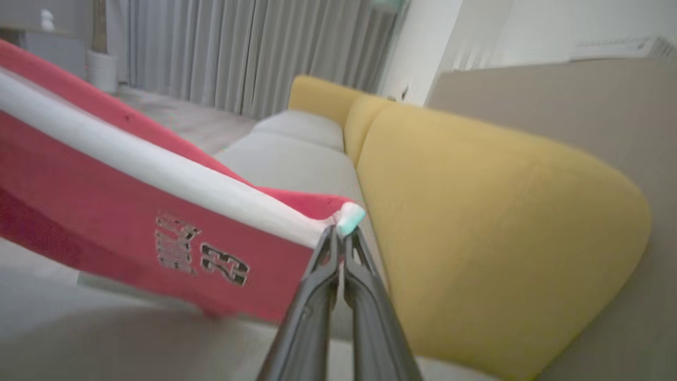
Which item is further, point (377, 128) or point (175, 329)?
point (377, 128)

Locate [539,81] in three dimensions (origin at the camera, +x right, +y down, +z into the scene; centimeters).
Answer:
(58.0, -38.0, 73.6)

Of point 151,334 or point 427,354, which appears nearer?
point 151,334

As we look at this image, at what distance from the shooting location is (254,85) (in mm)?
3167

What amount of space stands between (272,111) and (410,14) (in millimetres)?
1856

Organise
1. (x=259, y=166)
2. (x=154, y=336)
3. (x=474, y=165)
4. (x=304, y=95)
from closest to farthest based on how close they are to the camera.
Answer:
(x=154, y=336) < (x=474, y=165) < (x=259, y=166) < (x=304, y=95)

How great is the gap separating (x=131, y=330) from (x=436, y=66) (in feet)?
5.617

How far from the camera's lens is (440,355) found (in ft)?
1.502

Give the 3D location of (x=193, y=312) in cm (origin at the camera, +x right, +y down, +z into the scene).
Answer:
(-17.6, 12.1, 31.5)

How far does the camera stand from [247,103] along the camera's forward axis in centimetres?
325.3

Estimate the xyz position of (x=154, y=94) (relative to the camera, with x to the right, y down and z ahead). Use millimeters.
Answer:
(-2178, -1392, 3018)

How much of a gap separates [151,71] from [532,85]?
3834 mm

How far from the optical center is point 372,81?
3200mm

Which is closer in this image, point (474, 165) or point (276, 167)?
point (474, 165)

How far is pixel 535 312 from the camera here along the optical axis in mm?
411

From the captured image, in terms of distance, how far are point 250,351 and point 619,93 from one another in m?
0.819

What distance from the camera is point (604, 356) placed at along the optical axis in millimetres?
422

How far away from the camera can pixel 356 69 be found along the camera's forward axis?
10.283 ft

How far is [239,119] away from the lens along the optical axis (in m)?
3.022

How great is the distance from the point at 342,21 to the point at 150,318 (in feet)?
11.436

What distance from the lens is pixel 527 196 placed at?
0.357m

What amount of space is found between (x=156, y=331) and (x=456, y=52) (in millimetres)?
1718

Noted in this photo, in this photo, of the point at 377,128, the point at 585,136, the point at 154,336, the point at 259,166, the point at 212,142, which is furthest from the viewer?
the point at 212,142
